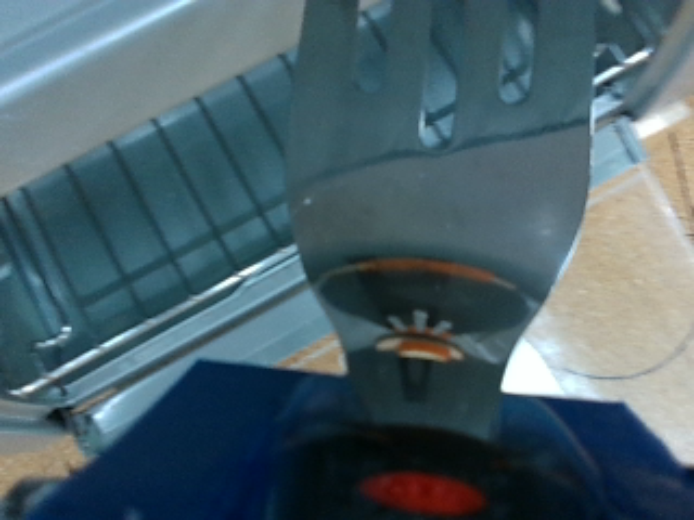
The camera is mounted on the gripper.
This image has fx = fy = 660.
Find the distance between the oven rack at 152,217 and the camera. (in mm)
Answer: About 241 mm.
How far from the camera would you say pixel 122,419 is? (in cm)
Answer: About 28.8 cm from the camera.
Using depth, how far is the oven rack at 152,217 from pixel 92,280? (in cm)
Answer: Somewhere around 3.1 cm.
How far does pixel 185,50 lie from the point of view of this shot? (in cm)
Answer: It's about 14.0 cm away.
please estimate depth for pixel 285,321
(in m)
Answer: It's roughly 0.295 m from the lens.
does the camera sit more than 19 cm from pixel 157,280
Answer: Yep.
